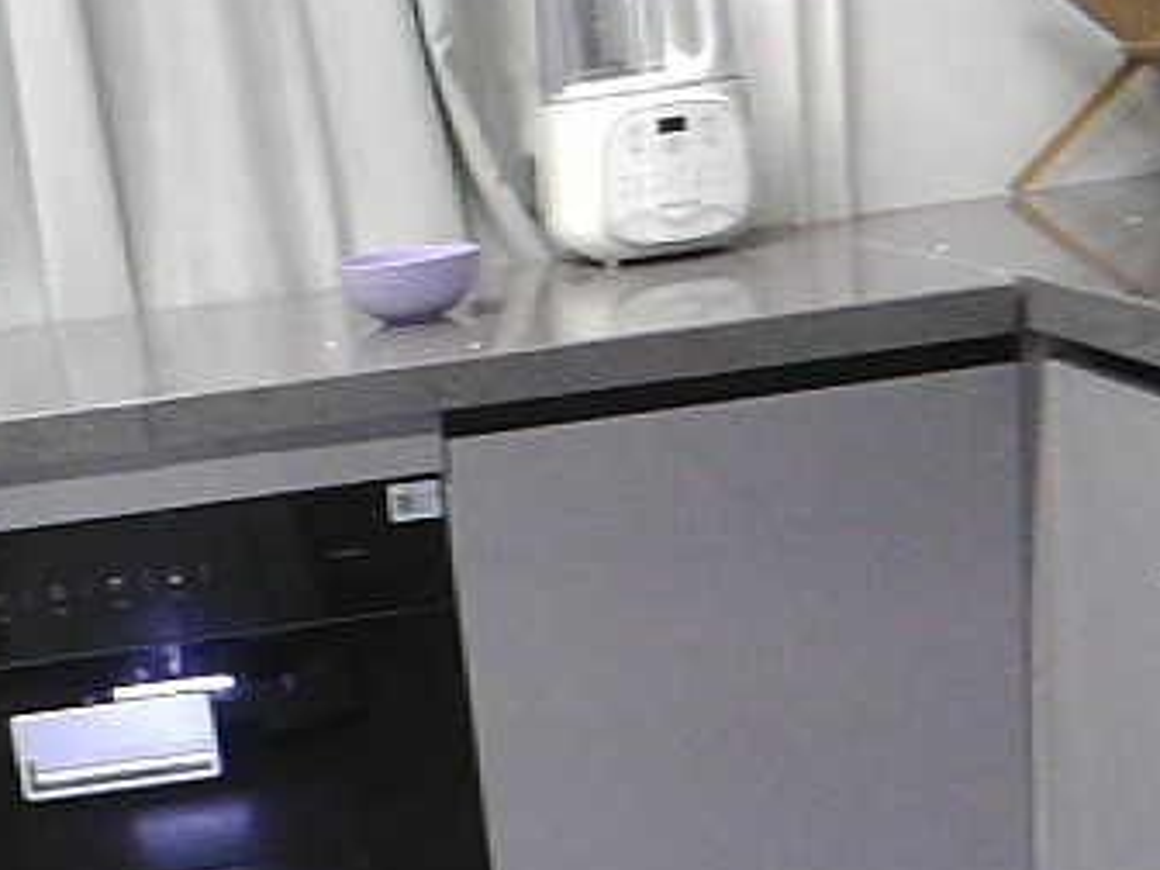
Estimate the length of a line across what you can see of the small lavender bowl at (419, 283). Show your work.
Real span: about 11.4 cm
Edges: (348, 290), (475, 278)
Span in the image = sqrt((475 - 348)^2 + (290 - 278)^2) = 128 px
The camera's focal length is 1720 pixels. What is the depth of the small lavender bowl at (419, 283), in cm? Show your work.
Depth = focal length * real span / span in the image = 1720 * 11.4 / 128 = 153.2 cm
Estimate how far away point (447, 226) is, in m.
1.921
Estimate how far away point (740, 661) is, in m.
1.431
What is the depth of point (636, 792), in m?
1.466
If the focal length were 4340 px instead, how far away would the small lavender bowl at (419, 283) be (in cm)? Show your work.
Depth = focal length * real span / span in the image = 4340 * 11.4 / 128 = 386.5 cm
